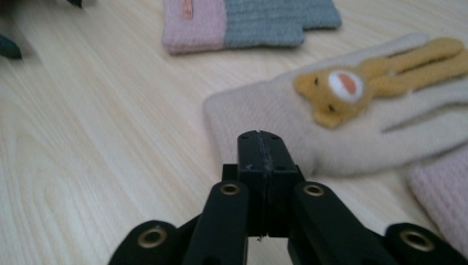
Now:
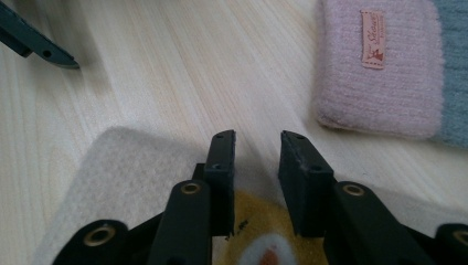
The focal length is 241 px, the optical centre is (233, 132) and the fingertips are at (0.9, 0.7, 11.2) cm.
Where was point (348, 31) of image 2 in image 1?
[173, 4]
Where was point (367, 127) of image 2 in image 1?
[188, 45]
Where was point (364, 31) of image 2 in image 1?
[180, 3]
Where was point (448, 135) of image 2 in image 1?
[231, 40]
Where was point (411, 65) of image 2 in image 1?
[207, 14]
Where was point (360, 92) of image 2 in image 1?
[180, 29]
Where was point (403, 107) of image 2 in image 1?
[203, 31]
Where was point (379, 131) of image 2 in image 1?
[196, 47]
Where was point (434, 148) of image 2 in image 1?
[232, 52]
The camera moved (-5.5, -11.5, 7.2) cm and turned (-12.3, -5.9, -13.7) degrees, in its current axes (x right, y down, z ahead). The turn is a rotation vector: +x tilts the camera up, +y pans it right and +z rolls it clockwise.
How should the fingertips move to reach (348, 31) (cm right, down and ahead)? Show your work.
Same point in image 1: (173, 4)
Lens distortion: small
With the camera's turn undone = (173, 4) rotated by (12.3, 5.9, 13.7) degrees = (234, -79)
Disparity in x = 234 − 348 = -114 px
Pixels from centre = 234 − 233 = 1 px
Depth = (focal length × move right − pixels from centre × move ahead) / disparity = (241 × (-5.5) − 1 × 7.2) / (-114) = (-1325.5 − 7.2) / (-114) = -1332.7 / (-114) = 11.7 cm
Right of the camera = (x − centre x) × depth / focal length = (348 − 233) × 11.7 / 241 = 5.6 cm
Down from the camera = (y − centre y) × depth / focal length = (31 − 132) × 11.7 / 241 = -4.9 cm
From the fingertips = (right, down, depth) − fingertips = (5.6, -4.9, 11.7) − (0.9, 0.7, 11.2) = (4.7, -5.6, 0.5) cm
Would the fingertips close on that exact spot? no
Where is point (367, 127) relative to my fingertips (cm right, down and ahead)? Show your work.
Same point in image 1: (188, 45)
Lens distortion: small
With the camera's turn undone = (188, 45) rotated by (12.3, 5.9, 13.7) degrees = (240, -24)
Disparity in y = -24 − 127 = -151 px
Pixels from centre = -24 − 132 = -156 px
Depth = (focal length × move down − pixels from centre × move ahead) / disparity = (241 × (-11.5) − (-156) × 7.2) / (-151) = (-2771.5 − (-1123.2)) / (-151) = -1648.3 / (-151) = 10.9 cm
Right of the camera = (x − centre x) × depth / focal length = (367 − 233) × 10.9 / 241 = 6.1 cm
Down from the camera = (y − centre y) × depth / focal length = (127 − 132) × 10.9 / 241 = -0.2 cm
From the fingertips = (right, down, depth) − fingertips = (6.1, -0.2, 10.9) − (0.9, 0.7, 11.2) = (5.2, -0.9, -0.3) cm
Would the fingertips close on that exact spot? no
